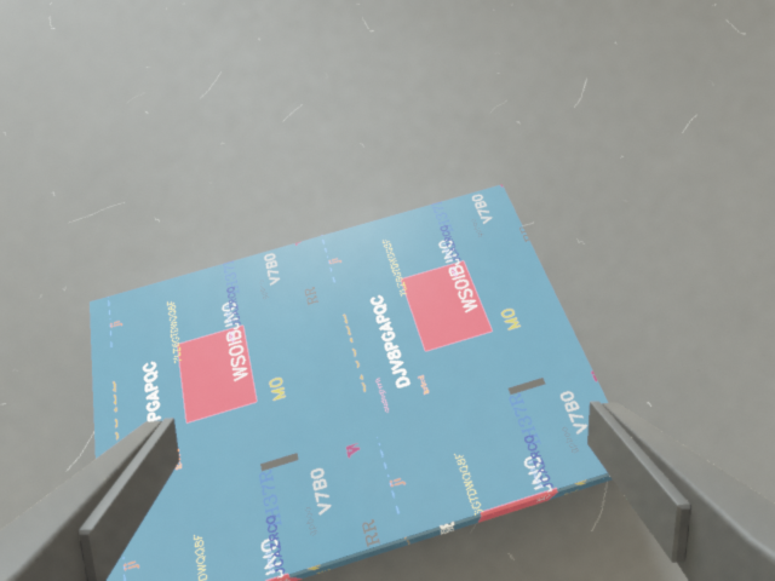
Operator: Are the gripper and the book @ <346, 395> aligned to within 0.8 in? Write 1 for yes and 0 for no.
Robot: 0
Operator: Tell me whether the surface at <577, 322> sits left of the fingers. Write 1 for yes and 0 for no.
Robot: 0
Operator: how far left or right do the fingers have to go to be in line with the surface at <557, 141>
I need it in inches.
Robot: 3.8 in right.
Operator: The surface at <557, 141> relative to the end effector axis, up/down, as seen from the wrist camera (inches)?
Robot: 2.6 in up.
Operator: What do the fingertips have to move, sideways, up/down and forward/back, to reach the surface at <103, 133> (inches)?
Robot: 6.3 in left, 2.8 in up, 9.1 in forward.
